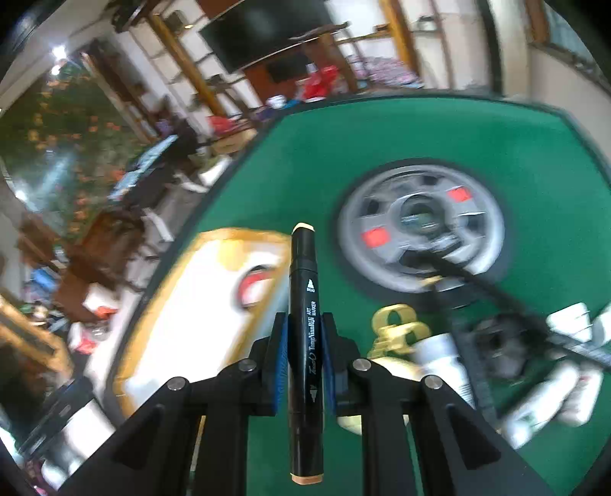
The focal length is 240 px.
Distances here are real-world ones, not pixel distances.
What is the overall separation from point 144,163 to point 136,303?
1702 millimetres

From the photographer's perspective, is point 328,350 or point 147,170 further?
point 147,170

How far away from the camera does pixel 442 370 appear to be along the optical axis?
0.439 feet

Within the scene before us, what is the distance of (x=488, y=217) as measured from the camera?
0.21m

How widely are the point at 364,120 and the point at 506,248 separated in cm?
38.6

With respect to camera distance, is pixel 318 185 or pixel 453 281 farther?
pixel 318 185

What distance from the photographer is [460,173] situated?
25.7 centimetres

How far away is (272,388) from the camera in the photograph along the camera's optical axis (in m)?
0.07

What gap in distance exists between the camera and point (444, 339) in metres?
0.15

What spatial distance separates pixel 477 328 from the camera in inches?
5.59

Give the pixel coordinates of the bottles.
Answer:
(542, 396)

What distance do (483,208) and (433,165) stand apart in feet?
0.34

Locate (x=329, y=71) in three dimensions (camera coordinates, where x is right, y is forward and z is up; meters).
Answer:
(0.202, 1.467, 1.521)

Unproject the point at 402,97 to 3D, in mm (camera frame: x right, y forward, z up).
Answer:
(239, 438, 391)

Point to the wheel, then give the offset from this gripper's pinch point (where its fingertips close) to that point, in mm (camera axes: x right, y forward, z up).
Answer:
(420, 228), offset (129, 111, 69)

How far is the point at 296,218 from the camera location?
13.01 inches

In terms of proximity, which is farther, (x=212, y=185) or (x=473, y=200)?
(x=212, y=185)

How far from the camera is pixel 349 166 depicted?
0.35 metres

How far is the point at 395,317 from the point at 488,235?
5.60 inches
